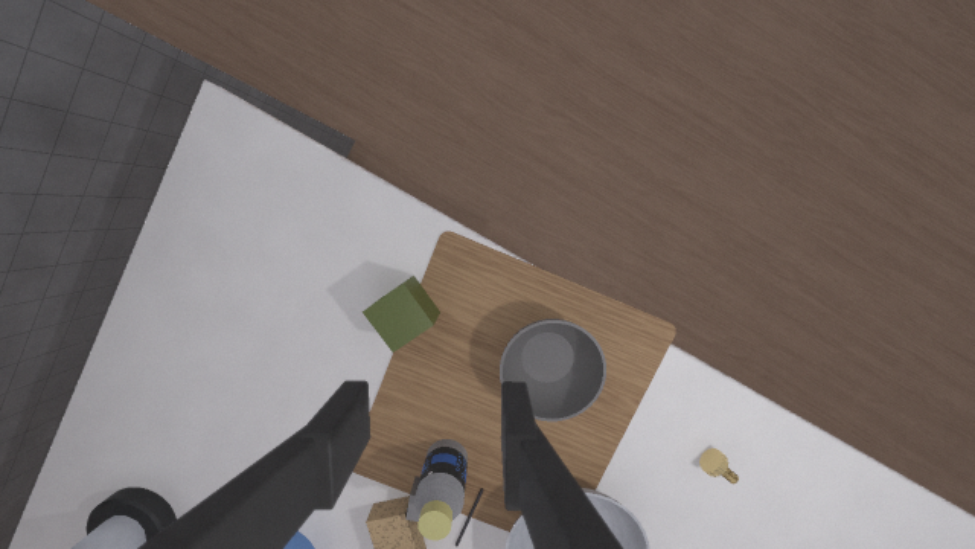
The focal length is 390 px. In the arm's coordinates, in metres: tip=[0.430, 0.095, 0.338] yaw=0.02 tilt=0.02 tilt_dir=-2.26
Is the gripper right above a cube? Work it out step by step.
Cube: at (402, 314)
Going straight down, the gripper lands at: (472, 281)
Gap right in the picture: about -0.063 m
Gap up in the picture: about -0.024 m
Picture right, in the arm's axes = (cos(yaw), sin(yaw)) = (cos(0.02), sin(0.02)) = (1.000, 0.020)
Picture up, in the arm's axes = (-sin(yaw), cos(yaw)) = (-0.020, 1.000)
Move = gap right * picture right + gap up * picture up = -0.063 * (1.000, 0.020) + (-0.024) * (-0.020, 1.000) = (-0.063, -0.025) m
New position = tip + move = (0.430, 0.095) + (-0.063, -0.025) = (0.367, 0.070) m
Length of the move = sqrt((-0.063)^2 + (-0.025)^2) = 0.068 m
Lined up (within 0.02 m)? 0.068 >= 0.02, so no
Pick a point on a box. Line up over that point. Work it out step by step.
Box: at (393, 526)
Going straight down, the gripper lands at: (472, 281)
Gap right in the picture: about -0.086 m
Gap up in the picture: about -0.269 m
Picture right, in the arm's axes = (cos(yaw), sin(yaw)) = (cos(0.02), sin(0.02)) = (1.000, 0.020)
Picture up, in the arm's axes = (-sin(yaw), cos(yaw)) = (-0.020, 1.000)
Move = gap right * picture right + gap up * picture up = -0.086 * (1.000, 0.020) + (-0.269) * (-0.020, 1.000) = (-0.081, -0.271) m
New position = tip + move = (0.430, 0.095) + (-0.081, -0.271) = (0.349, -0.176) m
Length of the move = sqrt((-0.081)^2 + (-0.271)^2) = 0.283 m
Lined up before the move (within 0.02 m)? 0.283 >= 0.02, so no
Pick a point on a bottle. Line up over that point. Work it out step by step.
Bottle: at (441, 488)
Going straight down, the gripper lands at: (472, 281)
Gap right in the picture: about -0.027 m
Gap up in the picture: about -0.186 m
Picture right, in the arm's axes = (cos(yaw), sin(yaw)) = (cos(0.02), sin(0.02)) = (1.000, 0.020)
Picture up, in the arm's axes = (-sin(yaw), cos(yaw)) = (-0.020, 1.000)
Move = gap right * picture right + gap up * picture up = -0.027 * (1.000, 0.020) + (-0.186) * (-0.020, 1.000) = (-0.023, -0.187) m
New position = tip + move = (0.430, 0.095) + (-0.023, -0.187) = (0.407, -0.092) m
Length of the move = sqrt((-0.023)^2 + (-0.187)^2) = 0.188 m
Lined up before the move (within 0.02 m)? 0.188 >= 0.02, so no
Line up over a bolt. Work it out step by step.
Bolt: at (716, 465)
Going straight down, the gripper lands at: (472, 281)
Gap right in the picture: about 0.262 m
Gap up in the picture: about -0.194 m
Picture right, in the arm's axes = (cos(yaw), sin(yaw)) = (cos(0.02), sin(0.02)) = (1.000, 0.020)
Picture up, in the arm's axes = (-sin(yaw), cos(yaw)) = (-0.020, 1.000)
Move = gap right * picture right + gap up * picture up = 0.262 * (1.000, 0.020) + (-0.194) * (-0.020, 1.000) = (0.266, -0.189) m
New position = tip + move = (0.430, 0.095) + (0.266, -0.189) = (0.696, -0.094) m
Length of the move = sqrt(0.266^2 + (-0.189)^2) = 0.326 m
Lined up before the move (within 0.02 m)? 0.326 >= 0.02, so no
